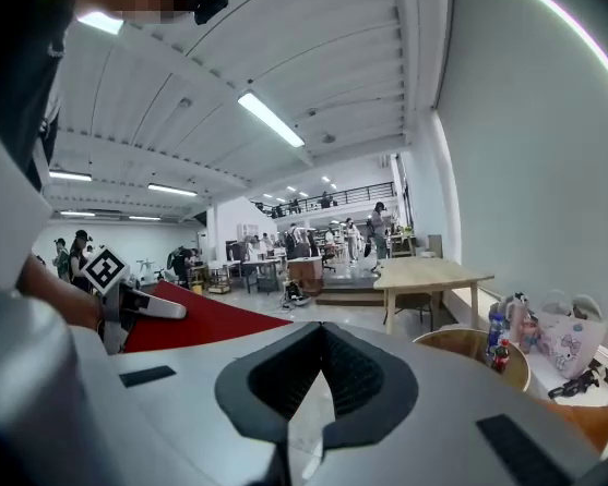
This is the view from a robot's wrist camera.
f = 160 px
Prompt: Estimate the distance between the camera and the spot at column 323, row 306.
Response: 2.68 m

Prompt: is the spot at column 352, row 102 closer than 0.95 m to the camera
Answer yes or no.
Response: no

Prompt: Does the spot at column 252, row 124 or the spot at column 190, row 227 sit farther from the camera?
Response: the spot at column 190, row 227

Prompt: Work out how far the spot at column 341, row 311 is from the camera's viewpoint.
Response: 2.40 m

